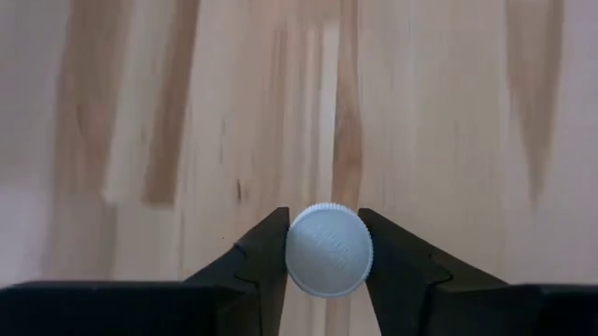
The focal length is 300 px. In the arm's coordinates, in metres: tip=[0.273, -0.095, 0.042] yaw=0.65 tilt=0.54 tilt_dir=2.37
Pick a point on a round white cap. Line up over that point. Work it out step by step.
Round white cap: at (327, 251)
Spot straight below the gripper: (329, 223)
Error right in the picture ≈ 0.000 m
Error up in the picture ≈ -0.009 m
Picture right, in the arm's axes = (cos(yaw), sin(yaw)) = (cos(0.65), sin(0.65)) = (0.796, 0.605)
Picture up, in the arm's axes = (-sin(yaw), cos(yaw)) = (-0.605, 0.796)
Move = error right * picture right + error up * picture up = 0.000 * (0.796, 0.605) + (-0.009) * (-0.605, 0.796) = (0.005, -0.007) m
Goal = tip + move = (0.273, -0.095) + (0.005, -0.007) = (0.278, -0.102) m
Length of the move = sqrt(0.005^2 + (-0.007)^2) = 0.009 m
Lined up before the move (within 0.02 m)? 0.009 < 0.02, so yes
